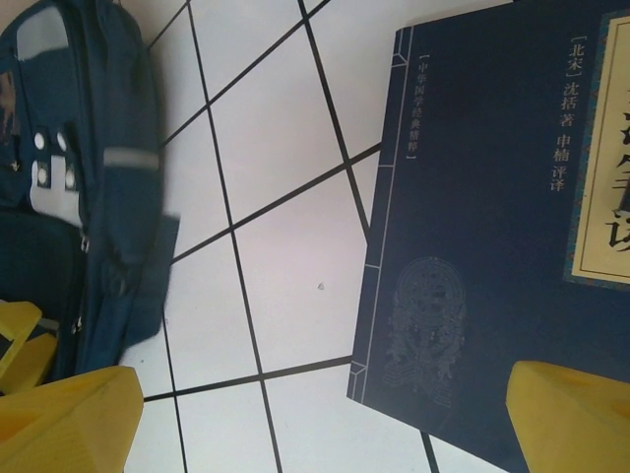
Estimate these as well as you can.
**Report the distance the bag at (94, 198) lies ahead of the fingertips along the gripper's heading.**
approximately 9.0 in

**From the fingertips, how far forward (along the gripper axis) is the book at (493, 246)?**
approximately 2.8 in

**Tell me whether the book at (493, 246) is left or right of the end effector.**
right

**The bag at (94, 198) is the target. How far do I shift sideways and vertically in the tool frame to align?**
left by 7.2 in, down by 1.5 in

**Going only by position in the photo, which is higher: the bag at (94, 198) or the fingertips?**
the bag at (94, 198)

